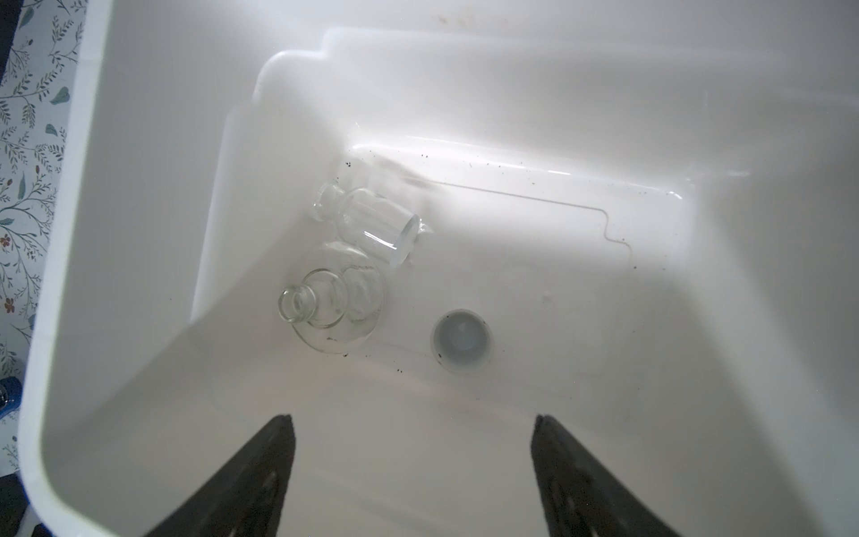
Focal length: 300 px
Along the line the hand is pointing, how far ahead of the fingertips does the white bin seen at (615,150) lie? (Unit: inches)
5.5 inches
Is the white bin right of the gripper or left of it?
right
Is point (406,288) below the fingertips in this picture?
no
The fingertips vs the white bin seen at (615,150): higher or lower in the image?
lower
